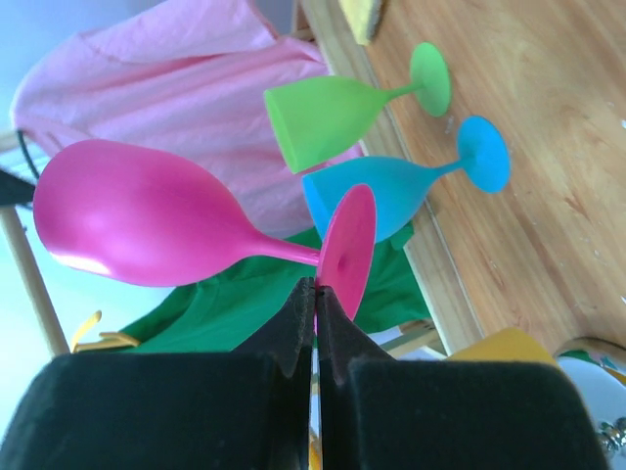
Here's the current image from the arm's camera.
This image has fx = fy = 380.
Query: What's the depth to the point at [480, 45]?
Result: The point at [480, 45] sits about 30.3 centimeters away.
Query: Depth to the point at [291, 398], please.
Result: 4.9 centimeters, roughly.
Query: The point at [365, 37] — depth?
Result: About 46.4 centimeters from the camera.
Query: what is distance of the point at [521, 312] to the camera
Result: Maybe 39.6 centimeters.
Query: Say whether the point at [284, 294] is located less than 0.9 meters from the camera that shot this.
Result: Yes.
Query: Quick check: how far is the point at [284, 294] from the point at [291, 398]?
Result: About 42.5 centimeters apart.
